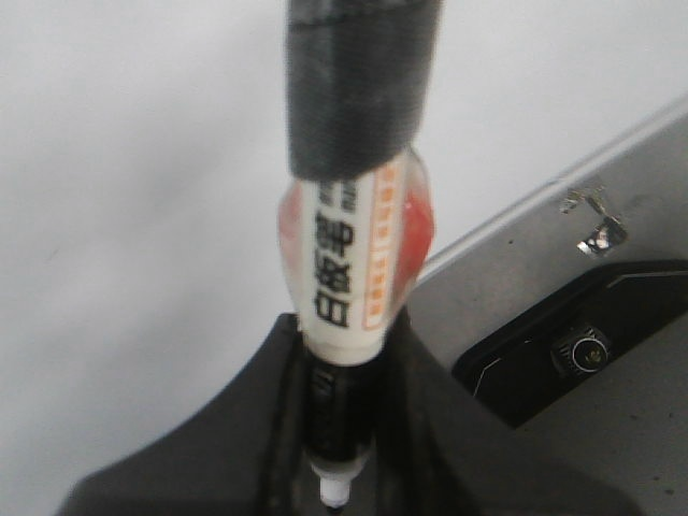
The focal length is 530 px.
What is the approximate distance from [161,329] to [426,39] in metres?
0.221

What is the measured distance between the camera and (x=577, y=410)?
73.7 centimetres

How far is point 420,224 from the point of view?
0.326 ft

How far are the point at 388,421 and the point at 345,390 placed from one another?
0.011m

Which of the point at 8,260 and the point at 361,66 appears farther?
the point at 8,260

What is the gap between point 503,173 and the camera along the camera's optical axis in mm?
289

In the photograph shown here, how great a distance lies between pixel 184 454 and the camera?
0.210ft

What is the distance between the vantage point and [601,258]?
3.233 feet

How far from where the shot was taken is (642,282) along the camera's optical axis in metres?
0.870

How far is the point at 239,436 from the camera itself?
0.226 feet

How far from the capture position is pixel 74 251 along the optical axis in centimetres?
19.6

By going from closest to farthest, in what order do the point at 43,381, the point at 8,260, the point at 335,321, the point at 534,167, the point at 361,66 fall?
the point at 361,66 < the point at 335,321 < the point at 8,260 < the point at 43,381 < the point at 534,167

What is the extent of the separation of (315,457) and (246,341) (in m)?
0.184

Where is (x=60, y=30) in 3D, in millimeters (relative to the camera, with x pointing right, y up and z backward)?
(-76, 55, -143)

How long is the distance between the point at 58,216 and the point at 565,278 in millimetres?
957

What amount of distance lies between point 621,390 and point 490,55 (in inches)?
25.33

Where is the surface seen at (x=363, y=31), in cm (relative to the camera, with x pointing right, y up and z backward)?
(0.2, 2.3, -6.0)

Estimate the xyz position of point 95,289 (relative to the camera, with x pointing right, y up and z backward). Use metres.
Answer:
(-0.101, -0.022, -0.214)

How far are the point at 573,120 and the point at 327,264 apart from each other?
24.0 centimetres

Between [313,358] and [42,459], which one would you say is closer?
[313,358]

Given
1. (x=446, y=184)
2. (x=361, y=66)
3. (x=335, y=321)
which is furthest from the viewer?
(x=446, y=184)

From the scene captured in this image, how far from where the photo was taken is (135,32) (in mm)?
152

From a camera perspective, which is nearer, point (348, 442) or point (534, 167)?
point (348, 442)
